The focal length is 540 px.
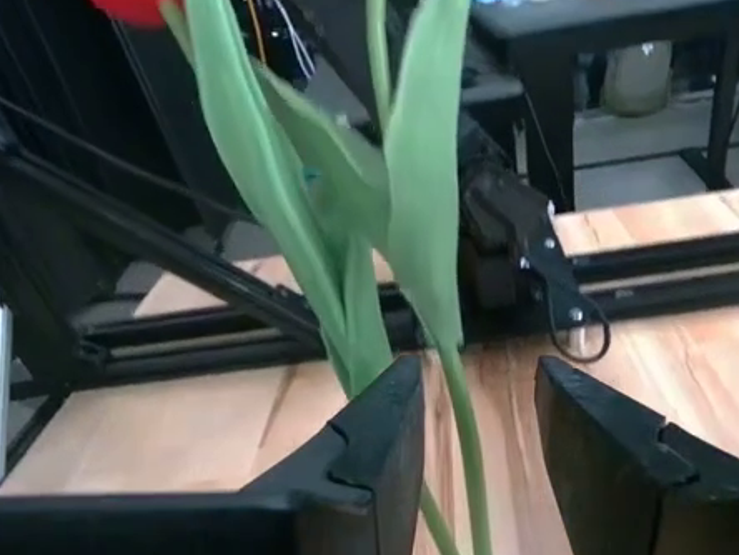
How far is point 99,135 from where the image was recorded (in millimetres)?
2424

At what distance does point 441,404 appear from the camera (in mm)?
365

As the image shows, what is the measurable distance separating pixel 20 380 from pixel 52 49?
7.272 feet

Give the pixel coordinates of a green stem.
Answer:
(456, 397)

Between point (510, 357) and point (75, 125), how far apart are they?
2427 millimetres

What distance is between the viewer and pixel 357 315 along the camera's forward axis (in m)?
0.126

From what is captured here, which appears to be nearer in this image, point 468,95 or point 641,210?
point 641,210

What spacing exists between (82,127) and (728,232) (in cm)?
249.6

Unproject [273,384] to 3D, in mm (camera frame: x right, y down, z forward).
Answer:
(-71, 82, 425)

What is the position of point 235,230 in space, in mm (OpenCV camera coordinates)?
(-647, -230, 2766)

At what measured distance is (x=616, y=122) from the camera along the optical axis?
292.2 centimetres

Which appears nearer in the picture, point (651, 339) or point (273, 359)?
point (651, 339)

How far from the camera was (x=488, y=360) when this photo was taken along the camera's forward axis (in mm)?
388

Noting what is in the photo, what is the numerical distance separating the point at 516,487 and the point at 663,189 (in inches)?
91.70

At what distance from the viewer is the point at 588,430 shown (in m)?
0.073

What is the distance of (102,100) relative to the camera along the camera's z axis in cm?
241.5

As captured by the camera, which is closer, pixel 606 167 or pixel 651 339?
pixel 651 339

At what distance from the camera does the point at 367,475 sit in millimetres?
61
